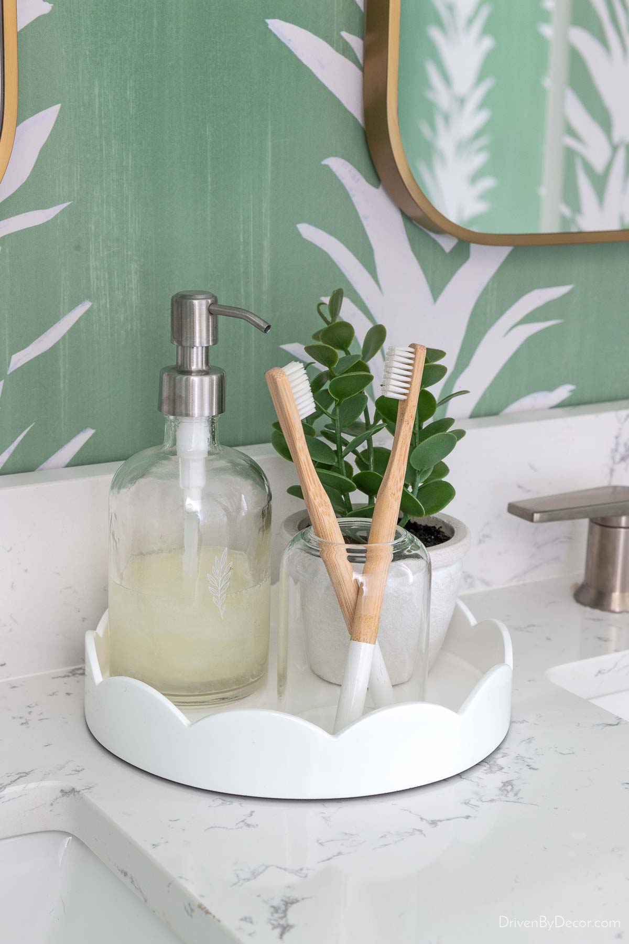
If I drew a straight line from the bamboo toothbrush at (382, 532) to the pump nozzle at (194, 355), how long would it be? about 13.6 centimetres
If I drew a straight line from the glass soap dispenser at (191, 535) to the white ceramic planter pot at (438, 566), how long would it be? about 14.5 centimetres
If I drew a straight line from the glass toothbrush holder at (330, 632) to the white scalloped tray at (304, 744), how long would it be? about 8.1 centimetres
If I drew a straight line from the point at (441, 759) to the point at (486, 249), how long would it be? about 40.3 centimetres
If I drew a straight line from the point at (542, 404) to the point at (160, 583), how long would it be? about 39.6 centimetres
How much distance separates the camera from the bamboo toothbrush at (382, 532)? about 77.8 centimetres
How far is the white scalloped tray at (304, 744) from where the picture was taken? about 74.8 centimetres
